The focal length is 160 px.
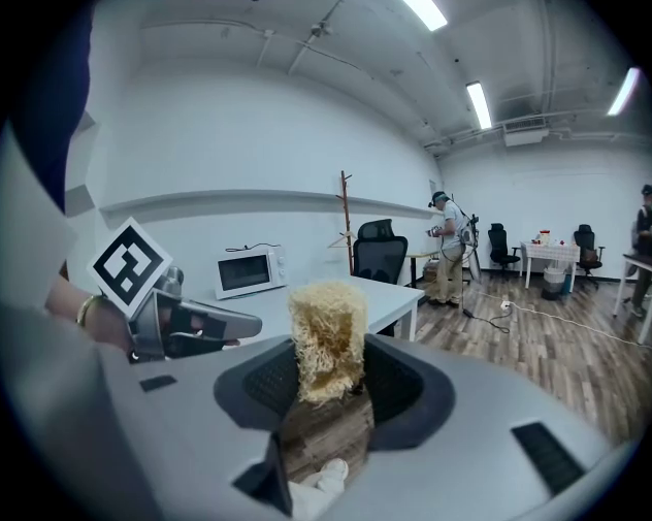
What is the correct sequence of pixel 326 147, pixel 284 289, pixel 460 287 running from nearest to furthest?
pixel 284 289, pixel 326 147, pixel 460 287

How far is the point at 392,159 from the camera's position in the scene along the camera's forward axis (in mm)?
2064

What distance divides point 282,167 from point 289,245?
712 millimetres

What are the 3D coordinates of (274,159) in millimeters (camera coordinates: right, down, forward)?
(-458, -893, 1204)

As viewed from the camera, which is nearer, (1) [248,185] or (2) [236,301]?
(2) [236,301]

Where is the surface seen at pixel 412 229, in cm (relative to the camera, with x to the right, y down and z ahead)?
(155.5, -56.1, 256.0)

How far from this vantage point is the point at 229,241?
46.15 inches

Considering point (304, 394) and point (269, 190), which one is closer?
point (304, 394)

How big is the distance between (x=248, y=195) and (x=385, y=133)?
2.317 metres

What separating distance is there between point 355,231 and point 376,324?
1.533 m

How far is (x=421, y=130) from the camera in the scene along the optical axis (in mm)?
2202

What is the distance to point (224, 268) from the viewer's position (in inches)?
30.26

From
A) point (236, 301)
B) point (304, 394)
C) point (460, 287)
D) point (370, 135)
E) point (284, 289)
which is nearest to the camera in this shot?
point (304, 394)

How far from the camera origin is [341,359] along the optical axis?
95mm

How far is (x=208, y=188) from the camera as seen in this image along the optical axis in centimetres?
94.9

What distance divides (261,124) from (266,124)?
0.165 feet

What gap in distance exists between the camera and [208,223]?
1.076 metres

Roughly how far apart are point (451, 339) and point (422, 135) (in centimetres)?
363.8

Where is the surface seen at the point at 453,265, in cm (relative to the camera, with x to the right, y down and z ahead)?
(159.3, 6.8, 161.4)

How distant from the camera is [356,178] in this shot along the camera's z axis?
1.688 metres

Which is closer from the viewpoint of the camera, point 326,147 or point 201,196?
point 201,196

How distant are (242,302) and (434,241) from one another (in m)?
3.829

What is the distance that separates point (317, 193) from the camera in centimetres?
143.7
